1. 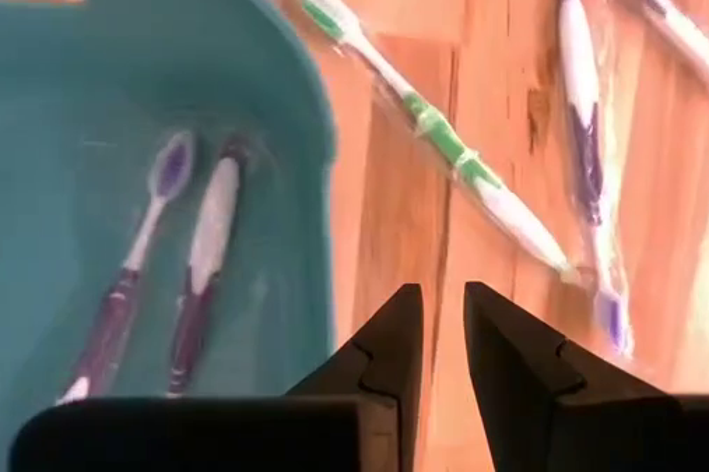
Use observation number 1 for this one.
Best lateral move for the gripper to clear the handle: right.
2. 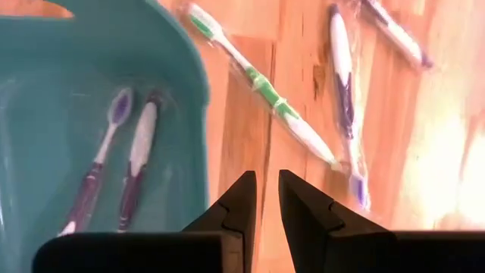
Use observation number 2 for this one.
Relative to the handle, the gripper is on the right.
